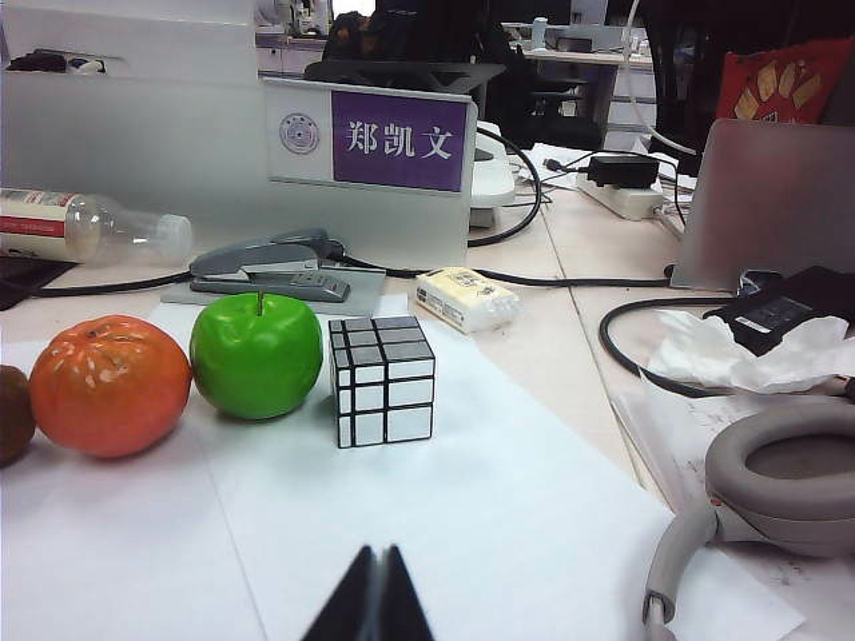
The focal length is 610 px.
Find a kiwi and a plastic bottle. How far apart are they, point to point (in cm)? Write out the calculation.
Kiwi: pixel (16, 414), depth ≈ 32.4 cm
Plastic bottle: pixel (75, 227), depth ≈ 54.9 cm
Gap across the image ≈ 16.7 cm
Depth gap = 54.9 - 32.4 = 22.5 cm
Total distance = √(gap across the image² + depth gap²) = √(16.7² + 22.5²) = 28.0 cm
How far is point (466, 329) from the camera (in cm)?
49.4
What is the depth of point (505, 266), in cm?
63.9
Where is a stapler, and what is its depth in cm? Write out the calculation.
Pixel: (281, 263)
Opposite edges: (190, 265), (319, 265)
Apparent size = 319 - 190 = 129 px
Real size ≈ 11.2 cm
Distance from the camera = focal length · real size / apparent size = 610 · 11.2 / 129 = 53.0 cm
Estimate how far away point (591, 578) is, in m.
0.29
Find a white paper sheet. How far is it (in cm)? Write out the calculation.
Pixel: (527, 537)
Opposite edges: (18, 481), (632, 481)
Apparent size = 632 - 18 = 614 px
Real size ≈ 33.9 cm
Distance from the camera = focal length · real size / apparent size = 610 · 33.9 / 614 = 33.7 cm
